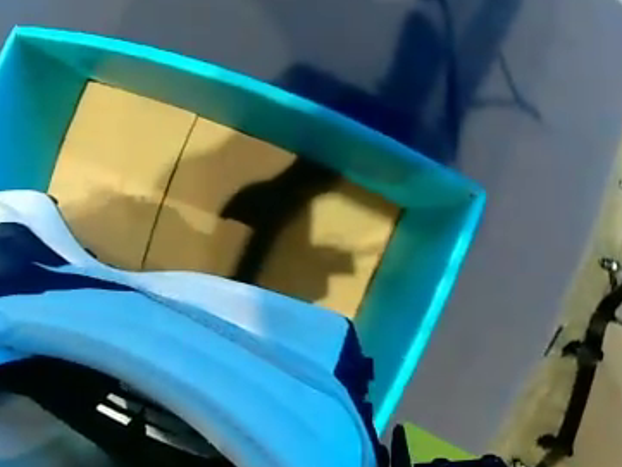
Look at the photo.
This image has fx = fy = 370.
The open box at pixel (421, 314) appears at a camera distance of 206 millimeters.
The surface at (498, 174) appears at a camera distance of 338 millimeters.
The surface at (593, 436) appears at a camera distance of 979 millimeters.
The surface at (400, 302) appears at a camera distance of 245 millimeters.
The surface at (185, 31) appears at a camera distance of 318 millimeters.
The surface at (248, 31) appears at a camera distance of 321 millimeters.
